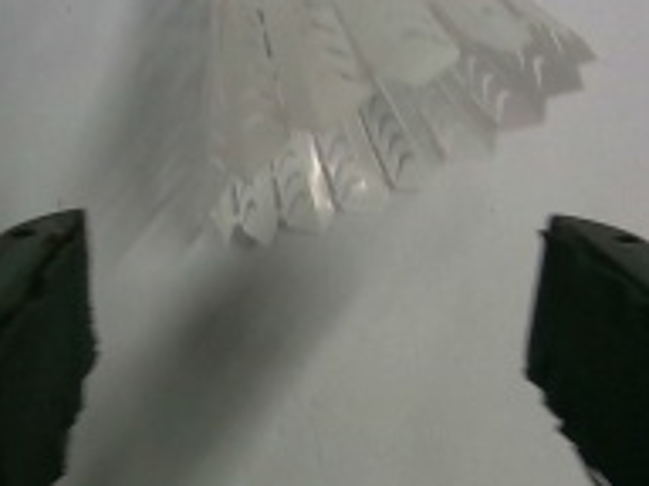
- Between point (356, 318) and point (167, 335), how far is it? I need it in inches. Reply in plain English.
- Looks like 1.5 inches.
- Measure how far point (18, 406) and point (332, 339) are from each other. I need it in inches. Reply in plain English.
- Somewhere around 3.3 inches.
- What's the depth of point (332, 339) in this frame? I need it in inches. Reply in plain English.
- Roughly 5.8 inches.
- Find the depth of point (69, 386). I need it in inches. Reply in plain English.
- 3.4 inches from the camera.
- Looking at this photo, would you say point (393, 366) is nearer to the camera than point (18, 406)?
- No.
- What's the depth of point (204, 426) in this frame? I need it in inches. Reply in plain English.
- I'd estimate 5.5 inches.
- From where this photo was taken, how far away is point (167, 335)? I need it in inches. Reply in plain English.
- 5.4 inches from the camera.
